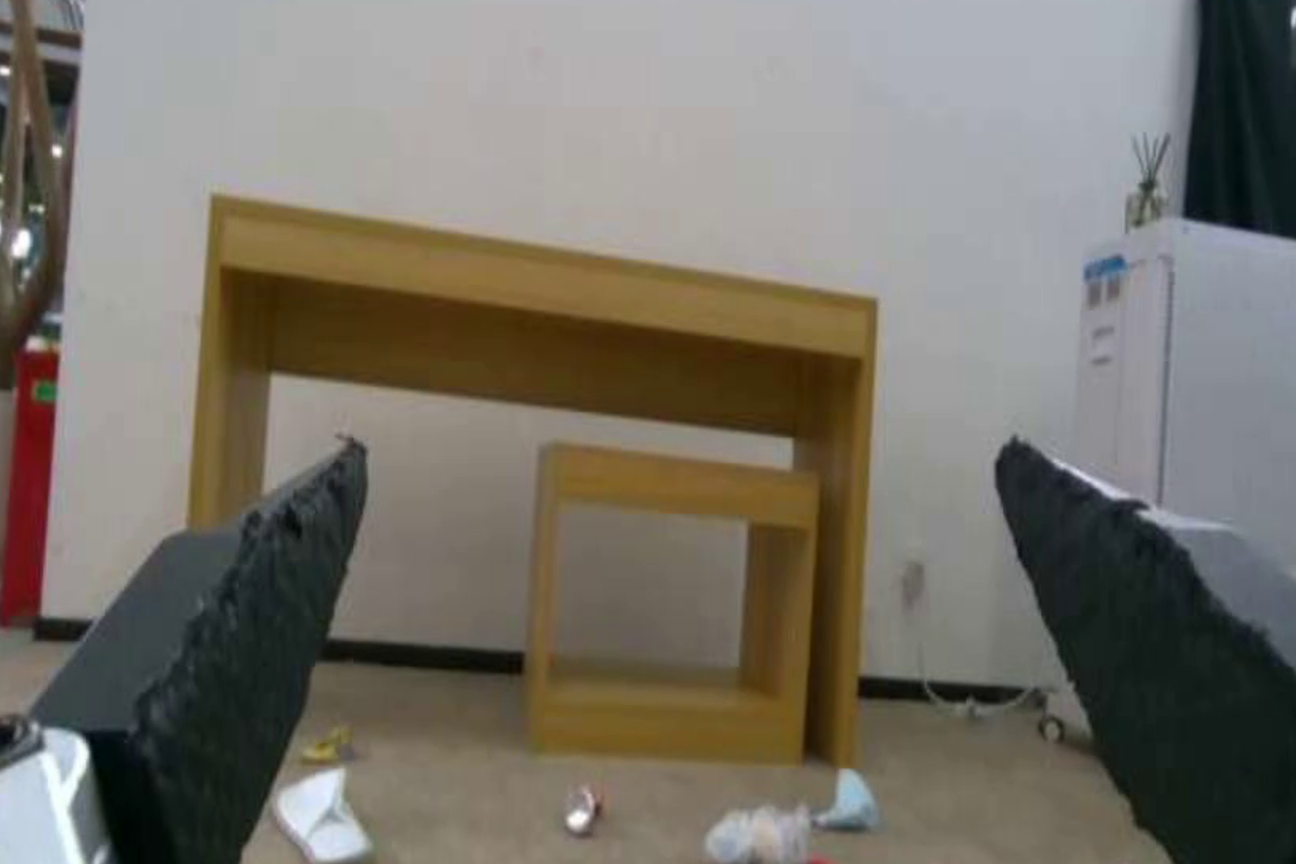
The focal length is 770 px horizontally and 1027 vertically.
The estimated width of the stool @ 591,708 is 60 cm.
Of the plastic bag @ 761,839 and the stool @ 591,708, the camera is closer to the plastic bag.
